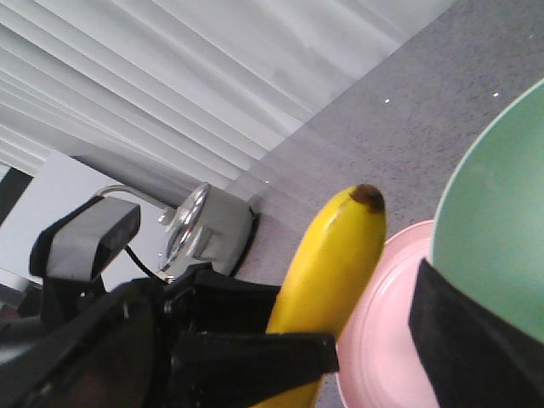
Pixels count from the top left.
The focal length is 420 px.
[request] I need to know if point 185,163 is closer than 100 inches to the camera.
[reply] yes
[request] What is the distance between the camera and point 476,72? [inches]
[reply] Its depth is about 20.1 inches.
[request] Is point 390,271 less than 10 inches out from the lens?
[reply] no
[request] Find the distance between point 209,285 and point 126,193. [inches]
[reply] ~56.8 inches
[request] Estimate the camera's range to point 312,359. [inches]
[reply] It's roughly 7.6 inches from the lens.
